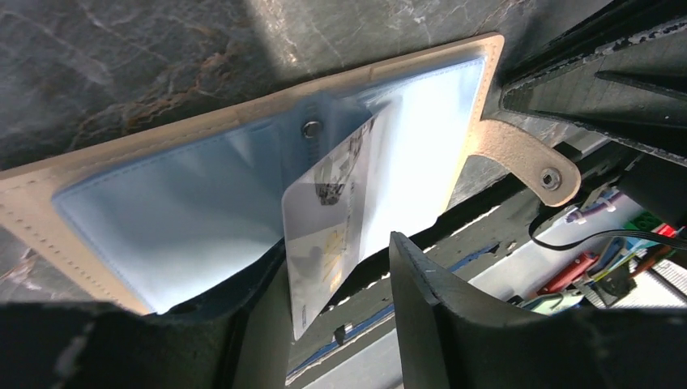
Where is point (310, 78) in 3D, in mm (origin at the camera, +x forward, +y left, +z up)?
(103, 11, 35)

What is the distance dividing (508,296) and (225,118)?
507 mm

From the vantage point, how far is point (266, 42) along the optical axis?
0.295ft

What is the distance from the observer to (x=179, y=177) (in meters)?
0.099

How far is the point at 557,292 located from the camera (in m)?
0.598

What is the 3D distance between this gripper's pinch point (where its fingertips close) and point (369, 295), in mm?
109

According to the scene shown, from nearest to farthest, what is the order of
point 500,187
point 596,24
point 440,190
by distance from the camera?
1. point 596,24
2. point 440,190
3. point 500,187

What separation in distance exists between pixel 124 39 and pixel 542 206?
304 millimetres

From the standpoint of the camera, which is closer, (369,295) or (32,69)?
(32,69)

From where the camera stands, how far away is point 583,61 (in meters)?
0.117

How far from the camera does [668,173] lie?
266 millimetres

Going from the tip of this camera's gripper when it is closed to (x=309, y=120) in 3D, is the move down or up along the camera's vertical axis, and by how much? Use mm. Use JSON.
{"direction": "up", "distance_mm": 42}

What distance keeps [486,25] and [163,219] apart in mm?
126

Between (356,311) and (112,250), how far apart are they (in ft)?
0.589

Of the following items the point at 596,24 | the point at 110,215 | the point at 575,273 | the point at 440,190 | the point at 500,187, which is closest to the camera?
the point at 110,215

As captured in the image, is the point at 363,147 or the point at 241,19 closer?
the point at 241,19

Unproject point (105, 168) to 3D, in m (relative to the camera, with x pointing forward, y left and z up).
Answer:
(0.089, 0.062, 0.007)

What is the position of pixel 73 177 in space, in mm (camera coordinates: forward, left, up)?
(86, 68, 5)

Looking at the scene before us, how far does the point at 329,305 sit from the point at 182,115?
165 mm

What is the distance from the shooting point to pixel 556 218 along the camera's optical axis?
1.025 feet

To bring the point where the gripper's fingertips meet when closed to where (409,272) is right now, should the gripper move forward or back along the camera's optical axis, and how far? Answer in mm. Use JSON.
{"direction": "back", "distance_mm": 47}

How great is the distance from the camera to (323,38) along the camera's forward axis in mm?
96

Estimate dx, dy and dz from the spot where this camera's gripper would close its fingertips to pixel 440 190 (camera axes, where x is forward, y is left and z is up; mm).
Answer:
(25, -47, 21)

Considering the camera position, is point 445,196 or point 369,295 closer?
point 445,196

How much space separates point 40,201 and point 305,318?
8.8 centimetres

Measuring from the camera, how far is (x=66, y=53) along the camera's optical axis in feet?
0.233

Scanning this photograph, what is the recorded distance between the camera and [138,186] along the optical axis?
0.311 ft
